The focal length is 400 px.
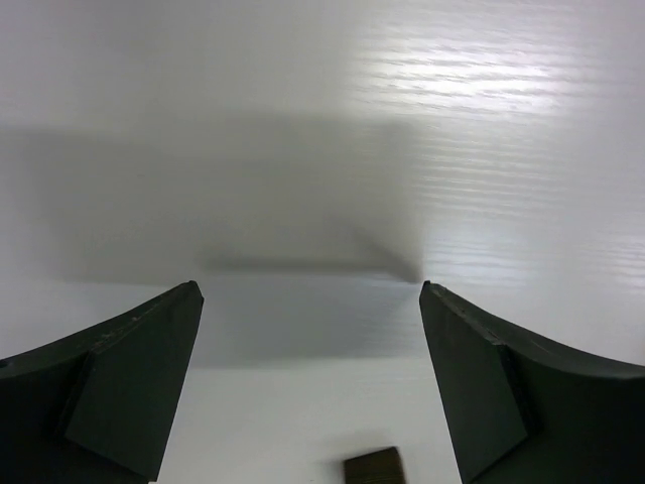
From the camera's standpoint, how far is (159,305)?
116mm

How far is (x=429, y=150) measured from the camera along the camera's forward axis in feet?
0.445

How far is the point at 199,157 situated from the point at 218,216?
22mm

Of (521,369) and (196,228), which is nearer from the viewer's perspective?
(521,369)

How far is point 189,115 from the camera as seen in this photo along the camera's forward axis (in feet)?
0.423

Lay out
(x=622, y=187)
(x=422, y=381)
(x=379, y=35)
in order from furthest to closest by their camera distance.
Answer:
1. (x=422, y=381)
2. (x=622, y=187)
3. (x=379, y=35)

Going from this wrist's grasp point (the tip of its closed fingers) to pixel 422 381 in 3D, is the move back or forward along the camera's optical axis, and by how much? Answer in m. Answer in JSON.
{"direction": "forward", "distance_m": 0.032}

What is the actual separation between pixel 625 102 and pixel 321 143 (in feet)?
0.335

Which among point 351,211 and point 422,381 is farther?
point 422,381

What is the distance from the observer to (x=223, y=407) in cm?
18.5

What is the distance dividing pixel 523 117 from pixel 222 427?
0.185 meters

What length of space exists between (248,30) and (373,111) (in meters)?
0.046

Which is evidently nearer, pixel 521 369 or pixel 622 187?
pixel 521 369

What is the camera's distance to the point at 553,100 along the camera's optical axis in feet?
0.425

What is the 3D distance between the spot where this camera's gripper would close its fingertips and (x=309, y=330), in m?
0.025

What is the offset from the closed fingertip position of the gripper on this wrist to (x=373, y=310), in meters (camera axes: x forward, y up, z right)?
(0.014, -0.009, 0.026)

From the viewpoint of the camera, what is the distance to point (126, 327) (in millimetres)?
98

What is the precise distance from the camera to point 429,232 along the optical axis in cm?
14.9

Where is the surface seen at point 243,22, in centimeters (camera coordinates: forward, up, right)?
(11.8, 6.6, -2.5)

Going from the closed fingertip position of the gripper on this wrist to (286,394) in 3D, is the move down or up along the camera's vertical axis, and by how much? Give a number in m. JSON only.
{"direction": "down", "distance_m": 0.052}

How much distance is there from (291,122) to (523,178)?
3.33 inches

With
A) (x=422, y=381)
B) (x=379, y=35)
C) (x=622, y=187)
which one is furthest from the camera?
(x=422, y=381)

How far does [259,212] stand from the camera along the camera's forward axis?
14.4 cm

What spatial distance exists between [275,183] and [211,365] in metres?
0.089

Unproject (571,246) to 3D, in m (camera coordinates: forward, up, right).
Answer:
(0.153, -0.002, 0.096)

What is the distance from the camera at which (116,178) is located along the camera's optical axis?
137 mm

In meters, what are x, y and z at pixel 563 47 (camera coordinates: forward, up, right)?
(0.123, 0.061, 0.075)
